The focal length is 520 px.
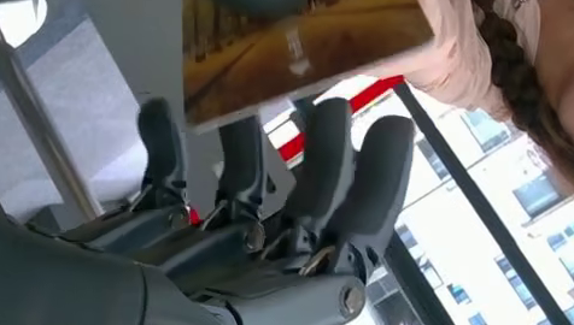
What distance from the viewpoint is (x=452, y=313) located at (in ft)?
11.997

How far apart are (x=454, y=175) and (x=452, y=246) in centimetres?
52.4

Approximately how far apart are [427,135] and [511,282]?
3.978 ft

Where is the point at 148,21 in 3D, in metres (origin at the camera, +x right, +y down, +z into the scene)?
(-0.304, -0.314, 1.155)

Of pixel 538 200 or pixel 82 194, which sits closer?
pixel 82 194

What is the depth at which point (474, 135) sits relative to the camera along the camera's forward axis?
12.467 feet

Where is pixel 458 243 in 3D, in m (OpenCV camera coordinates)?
(1.253, 0.592, 3.737)

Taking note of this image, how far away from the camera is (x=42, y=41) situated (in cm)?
179.9

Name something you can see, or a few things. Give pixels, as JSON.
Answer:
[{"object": "card", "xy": [326, 34]}]

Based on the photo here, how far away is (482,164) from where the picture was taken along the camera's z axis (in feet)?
12.321

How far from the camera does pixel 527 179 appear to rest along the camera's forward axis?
363.9cm

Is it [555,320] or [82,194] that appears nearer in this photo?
[82,194]

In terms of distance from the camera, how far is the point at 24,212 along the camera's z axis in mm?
2886

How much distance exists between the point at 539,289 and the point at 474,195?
771mm

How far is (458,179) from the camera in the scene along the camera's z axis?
3.809 metres

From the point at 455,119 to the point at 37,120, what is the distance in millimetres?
3083

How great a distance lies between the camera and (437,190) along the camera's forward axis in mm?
3857
